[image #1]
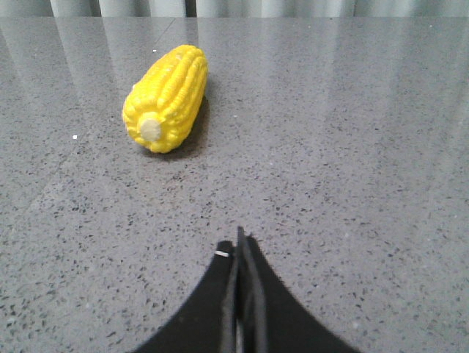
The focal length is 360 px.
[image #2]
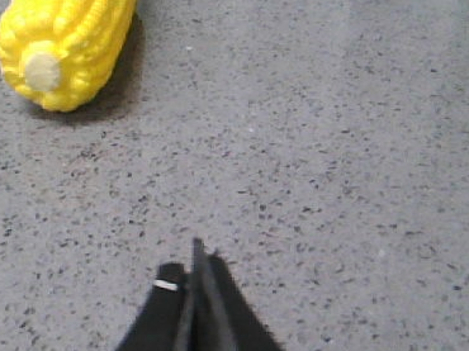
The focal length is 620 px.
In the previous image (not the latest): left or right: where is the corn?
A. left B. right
A
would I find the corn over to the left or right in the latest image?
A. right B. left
B
